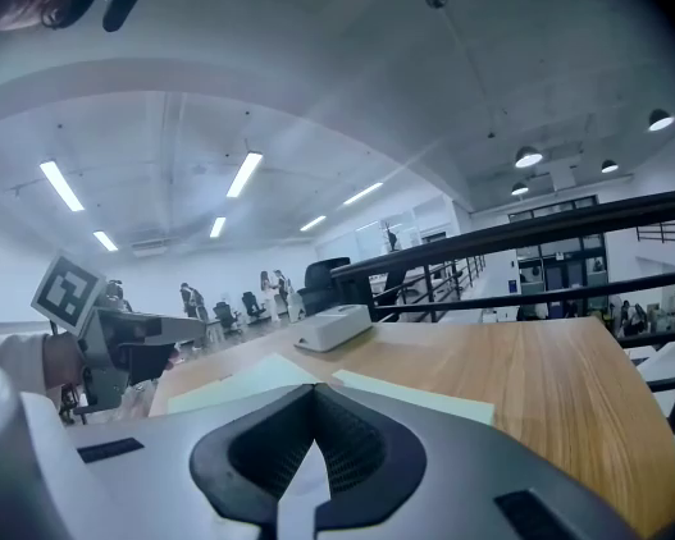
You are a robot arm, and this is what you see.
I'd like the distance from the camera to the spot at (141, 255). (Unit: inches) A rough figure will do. ~141 inches
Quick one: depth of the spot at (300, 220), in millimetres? ~5995 millimetres
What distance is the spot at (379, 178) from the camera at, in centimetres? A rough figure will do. ~512 centimetres
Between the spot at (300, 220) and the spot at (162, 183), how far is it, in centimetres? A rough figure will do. ~391 centimetres
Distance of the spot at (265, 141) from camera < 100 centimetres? No
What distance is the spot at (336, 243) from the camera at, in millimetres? ~5860 millimetres
